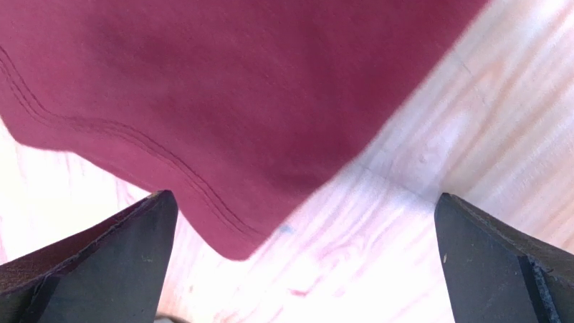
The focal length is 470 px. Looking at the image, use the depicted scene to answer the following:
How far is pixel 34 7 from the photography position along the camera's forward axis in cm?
14.7

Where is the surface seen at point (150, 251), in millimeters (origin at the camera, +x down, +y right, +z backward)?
(24, -36, -127)

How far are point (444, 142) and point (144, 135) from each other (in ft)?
0.338

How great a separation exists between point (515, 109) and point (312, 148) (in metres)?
0.059

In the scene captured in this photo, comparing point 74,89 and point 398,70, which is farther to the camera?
point 74,89

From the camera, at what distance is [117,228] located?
10.9 cm

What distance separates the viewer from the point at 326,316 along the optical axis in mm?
220

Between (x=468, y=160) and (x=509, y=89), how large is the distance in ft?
0.087

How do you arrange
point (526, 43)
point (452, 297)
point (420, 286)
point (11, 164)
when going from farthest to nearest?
point (11, 164)
point (420, 286)
point (452, 297)
point (526, 43)

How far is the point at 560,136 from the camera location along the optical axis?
0.121 meters

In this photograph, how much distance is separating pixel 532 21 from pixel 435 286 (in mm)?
112

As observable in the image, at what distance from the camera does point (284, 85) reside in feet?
0.438

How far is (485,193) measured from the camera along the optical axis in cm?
14.2

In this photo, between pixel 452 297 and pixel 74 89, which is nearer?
pixel 452 297

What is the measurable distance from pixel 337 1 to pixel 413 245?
9.6 cm

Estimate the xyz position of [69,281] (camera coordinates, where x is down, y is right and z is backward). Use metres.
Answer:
(0.021, -0.039, -0.085)

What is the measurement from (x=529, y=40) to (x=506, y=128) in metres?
0.027

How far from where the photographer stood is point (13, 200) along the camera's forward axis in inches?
9.26

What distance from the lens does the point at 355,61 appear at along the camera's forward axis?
12.1 cm

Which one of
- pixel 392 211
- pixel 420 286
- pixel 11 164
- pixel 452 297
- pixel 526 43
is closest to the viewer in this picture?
pixel 526 43

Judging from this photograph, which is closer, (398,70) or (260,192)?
(398,70)

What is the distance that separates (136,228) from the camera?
0.117 m

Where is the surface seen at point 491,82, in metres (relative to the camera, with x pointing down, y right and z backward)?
(-0.020, 0.053, -0.117)
